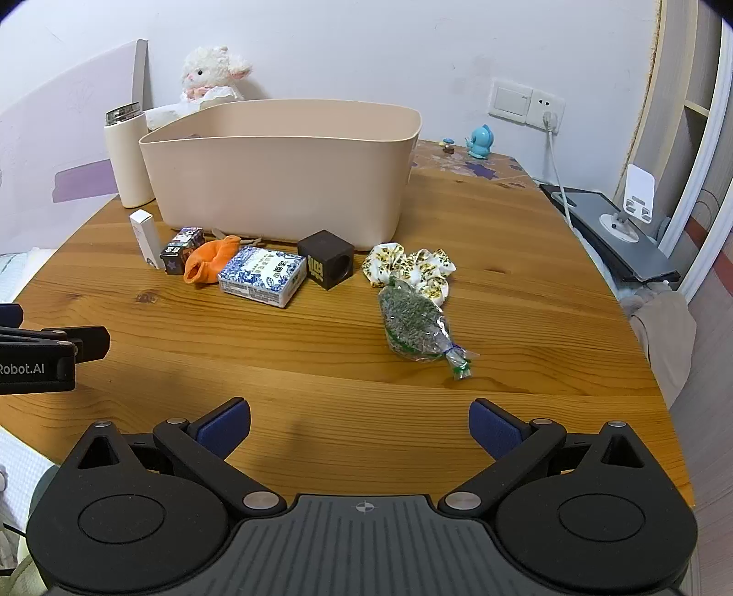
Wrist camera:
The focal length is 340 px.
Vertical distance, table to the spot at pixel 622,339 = 0.0 centimetres
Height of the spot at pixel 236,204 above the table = 5.0 centimetres
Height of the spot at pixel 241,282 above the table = 2.0 centimetres
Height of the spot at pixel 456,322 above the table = 0.0 centimetres
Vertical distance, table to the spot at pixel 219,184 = 7.3 centimetres
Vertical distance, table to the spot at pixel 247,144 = 11.5 centimetres
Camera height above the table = 19.6 centimetres
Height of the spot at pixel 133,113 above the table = 14.6 centimetres
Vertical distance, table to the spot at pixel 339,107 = 11.2 centimetres
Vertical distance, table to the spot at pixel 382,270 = 2.0 centimetres
